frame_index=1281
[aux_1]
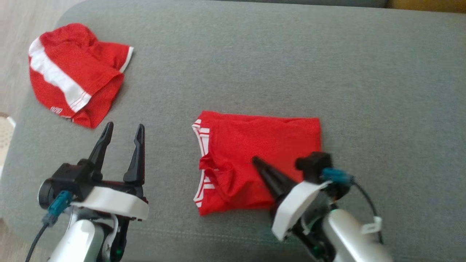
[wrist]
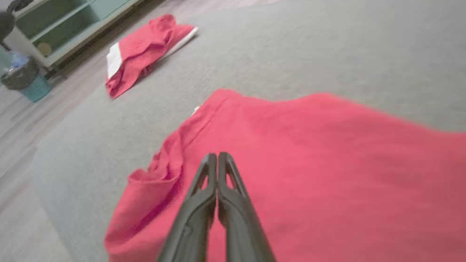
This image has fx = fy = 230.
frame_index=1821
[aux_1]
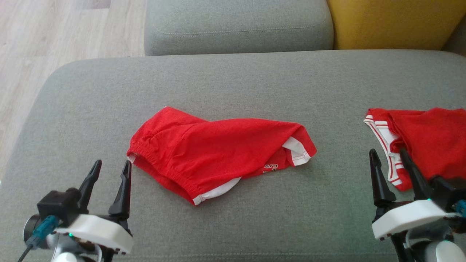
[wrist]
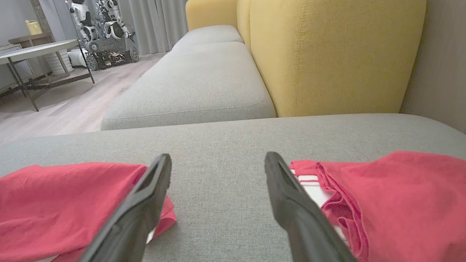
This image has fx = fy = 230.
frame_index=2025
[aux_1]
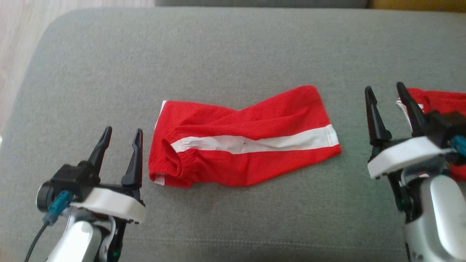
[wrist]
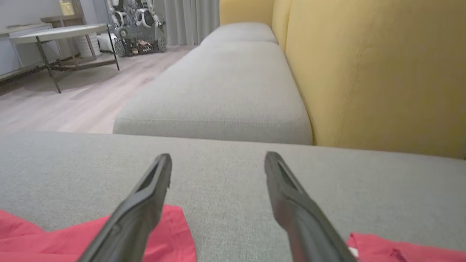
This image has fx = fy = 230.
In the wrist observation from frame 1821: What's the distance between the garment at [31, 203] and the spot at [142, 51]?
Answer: around 401.4cm
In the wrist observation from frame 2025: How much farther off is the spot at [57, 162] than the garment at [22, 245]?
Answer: around 17.0cm
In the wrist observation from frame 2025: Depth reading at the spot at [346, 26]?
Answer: around 49.4cm
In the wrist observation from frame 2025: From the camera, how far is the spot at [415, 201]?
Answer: around 30.0cm
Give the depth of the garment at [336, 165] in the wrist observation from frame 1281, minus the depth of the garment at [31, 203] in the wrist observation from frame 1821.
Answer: -13.5cm
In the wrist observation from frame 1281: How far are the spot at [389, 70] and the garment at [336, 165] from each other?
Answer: around 12.8cm
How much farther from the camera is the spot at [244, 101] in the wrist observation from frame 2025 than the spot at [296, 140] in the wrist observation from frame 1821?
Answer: 24.0cm
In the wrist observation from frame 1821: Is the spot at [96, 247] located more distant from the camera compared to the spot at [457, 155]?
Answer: no
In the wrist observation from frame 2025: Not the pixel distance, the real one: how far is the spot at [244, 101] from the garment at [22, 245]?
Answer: around 54.7cm
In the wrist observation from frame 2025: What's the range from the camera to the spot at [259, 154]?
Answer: around 39.8cm
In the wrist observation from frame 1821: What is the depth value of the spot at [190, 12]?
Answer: around 287.0cm
